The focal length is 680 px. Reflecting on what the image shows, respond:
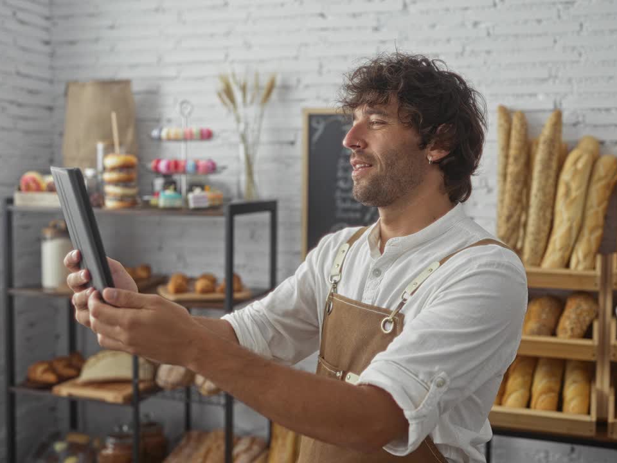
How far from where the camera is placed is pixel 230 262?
281cm

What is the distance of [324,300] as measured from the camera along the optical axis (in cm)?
174

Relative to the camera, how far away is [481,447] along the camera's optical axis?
8.26 ft

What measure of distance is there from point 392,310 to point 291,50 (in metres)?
2.00

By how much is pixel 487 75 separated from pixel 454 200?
4.73 ft

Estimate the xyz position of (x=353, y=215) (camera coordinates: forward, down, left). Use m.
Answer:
(3.11, -0.07, -0.21)

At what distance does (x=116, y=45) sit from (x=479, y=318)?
2802mm

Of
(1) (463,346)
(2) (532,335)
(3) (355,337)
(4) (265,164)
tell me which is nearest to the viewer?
(1) (463,346)

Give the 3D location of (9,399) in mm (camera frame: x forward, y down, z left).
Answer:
(3222, 792, 1406)

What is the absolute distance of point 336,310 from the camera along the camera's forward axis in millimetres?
1604

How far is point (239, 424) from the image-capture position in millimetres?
3383

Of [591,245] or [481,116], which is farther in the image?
[591,245]

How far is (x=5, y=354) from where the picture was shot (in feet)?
10.7

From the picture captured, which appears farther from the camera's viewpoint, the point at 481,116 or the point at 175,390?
the point at 175,390

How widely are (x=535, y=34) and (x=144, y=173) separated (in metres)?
1.95

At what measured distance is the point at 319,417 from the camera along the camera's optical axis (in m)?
1.08

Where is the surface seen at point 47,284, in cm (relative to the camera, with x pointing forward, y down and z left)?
(321, 25, 122)

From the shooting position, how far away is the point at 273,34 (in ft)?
10.5

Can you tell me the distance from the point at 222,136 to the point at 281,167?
337mm

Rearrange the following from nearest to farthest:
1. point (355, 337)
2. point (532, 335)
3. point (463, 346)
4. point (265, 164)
point (463, 346), point (355, 337), point (532, 335), point (265, 164)

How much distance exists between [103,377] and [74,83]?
1456 millimetres

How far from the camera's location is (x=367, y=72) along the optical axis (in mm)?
1626

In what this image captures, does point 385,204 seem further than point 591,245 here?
No
